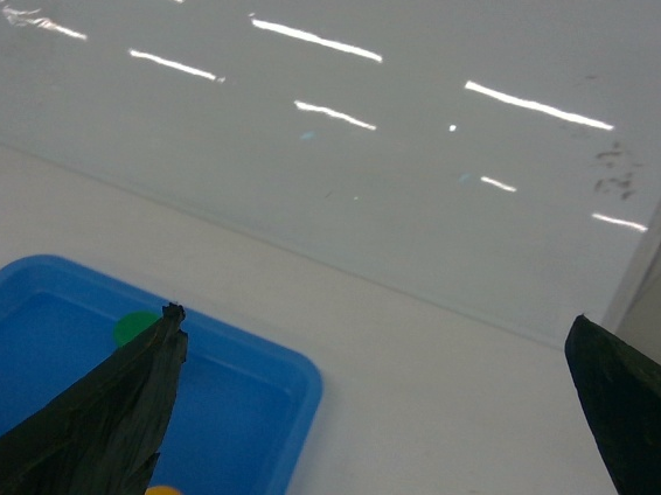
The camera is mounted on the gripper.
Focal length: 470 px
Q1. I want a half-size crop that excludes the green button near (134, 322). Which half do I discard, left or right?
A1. Left

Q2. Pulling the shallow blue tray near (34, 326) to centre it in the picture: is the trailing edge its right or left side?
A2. Left

